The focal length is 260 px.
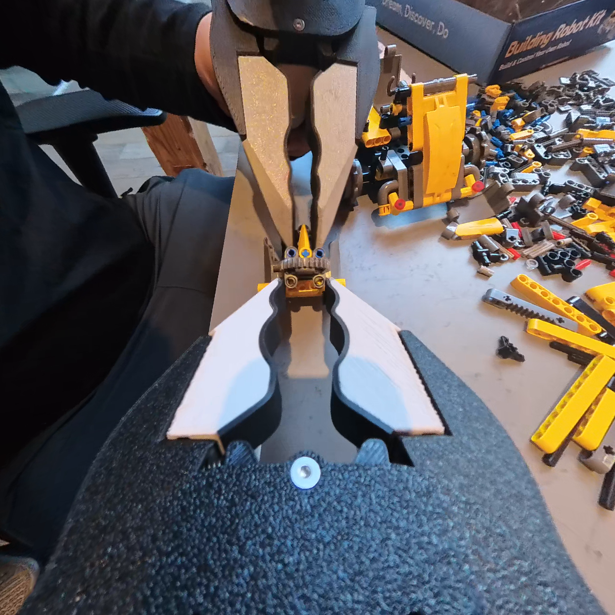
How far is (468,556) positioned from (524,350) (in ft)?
0.563

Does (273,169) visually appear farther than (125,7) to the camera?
No

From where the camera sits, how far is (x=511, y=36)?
0.272 meters

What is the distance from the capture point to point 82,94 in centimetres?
37.6

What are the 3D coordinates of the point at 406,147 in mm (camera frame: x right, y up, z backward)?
(85, 138, -222)

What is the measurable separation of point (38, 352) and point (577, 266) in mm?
429

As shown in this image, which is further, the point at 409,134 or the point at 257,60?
the point at 409,134

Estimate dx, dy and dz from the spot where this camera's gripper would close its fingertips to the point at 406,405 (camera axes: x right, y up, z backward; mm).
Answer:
(27, -40, 83)

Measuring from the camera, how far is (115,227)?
289 millimetres

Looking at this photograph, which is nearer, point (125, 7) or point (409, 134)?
point (409, 134)

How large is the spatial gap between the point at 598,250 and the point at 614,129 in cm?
16.6

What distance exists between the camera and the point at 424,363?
0.083 m

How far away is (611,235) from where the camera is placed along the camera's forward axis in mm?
198

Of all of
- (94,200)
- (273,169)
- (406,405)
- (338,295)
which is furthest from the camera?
(94,200)

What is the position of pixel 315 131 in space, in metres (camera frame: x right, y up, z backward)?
(0.005, 0.099, -0.144)

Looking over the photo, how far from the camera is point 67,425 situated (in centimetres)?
24.0

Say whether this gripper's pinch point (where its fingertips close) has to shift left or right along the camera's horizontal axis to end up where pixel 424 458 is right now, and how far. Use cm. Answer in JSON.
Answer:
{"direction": "right", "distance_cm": 2.7}

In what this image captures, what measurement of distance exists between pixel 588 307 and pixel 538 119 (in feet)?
0.753

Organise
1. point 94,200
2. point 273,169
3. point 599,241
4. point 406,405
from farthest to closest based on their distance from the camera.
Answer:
point 94,200 → point 599,241 → point 273,169 → point 406,405

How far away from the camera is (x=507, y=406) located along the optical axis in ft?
0.504

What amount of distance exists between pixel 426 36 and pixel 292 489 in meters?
0.532

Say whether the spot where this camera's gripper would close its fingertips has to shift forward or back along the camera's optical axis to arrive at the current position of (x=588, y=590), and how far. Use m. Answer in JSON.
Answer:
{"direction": "back", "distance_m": 0.111}

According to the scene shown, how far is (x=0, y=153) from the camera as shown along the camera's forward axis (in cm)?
20.1

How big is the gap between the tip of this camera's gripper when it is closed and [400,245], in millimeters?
105

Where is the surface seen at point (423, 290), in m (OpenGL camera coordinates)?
(0.087, 0.013, -0.193)

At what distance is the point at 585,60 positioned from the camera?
13.11 inches

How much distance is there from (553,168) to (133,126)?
0.525 metres
